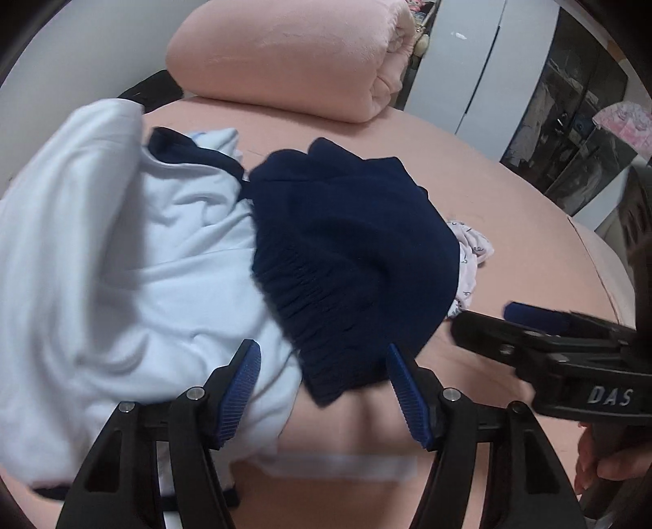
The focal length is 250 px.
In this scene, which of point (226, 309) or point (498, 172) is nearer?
point (226, 309)

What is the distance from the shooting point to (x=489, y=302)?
0.773 feet

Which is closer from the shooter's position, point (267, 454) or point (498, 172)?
point (267, 454)

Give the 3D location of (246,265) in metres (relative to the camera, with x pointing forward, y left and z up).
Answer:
(0.122, 0.038, 0.005)

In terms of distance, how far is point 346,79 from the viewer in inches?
14.37

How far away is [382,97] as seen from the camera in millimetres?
573

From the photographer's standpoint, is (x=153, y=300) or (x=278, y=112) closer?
(x=153, y=300)

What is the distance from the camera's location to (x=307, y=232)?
13.6 cm

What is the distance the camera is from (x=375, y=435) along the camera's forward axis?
13.5 cm

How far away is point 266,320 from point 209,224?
60mm

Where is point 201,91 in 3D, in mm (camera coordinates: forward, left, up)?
(446, 301, 460)

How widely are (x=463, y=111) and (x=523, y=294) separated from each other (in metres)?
1.62

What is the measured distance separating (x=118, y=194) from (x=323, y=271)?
10.7cm

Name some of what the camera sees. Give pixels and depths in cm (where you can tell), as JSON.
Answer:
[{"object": "pink bed", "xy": [530, 228], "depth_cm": 41.9}, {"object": "rolled quilt", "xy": [285, 53]}, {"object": "pink printed garment", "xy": [469, 261], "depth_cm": 23.9}, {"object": "pale blue shirt", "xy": [122, 265]}, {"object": "navy garment", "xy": [355, 252], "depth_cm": 14.0}]

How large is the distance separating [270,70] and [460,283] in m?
0.50

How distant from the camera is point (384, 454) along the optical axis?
5.02 inches

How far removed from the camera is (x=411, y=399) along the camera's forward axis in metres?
0.08

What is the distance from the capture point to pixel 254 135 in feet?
1.18
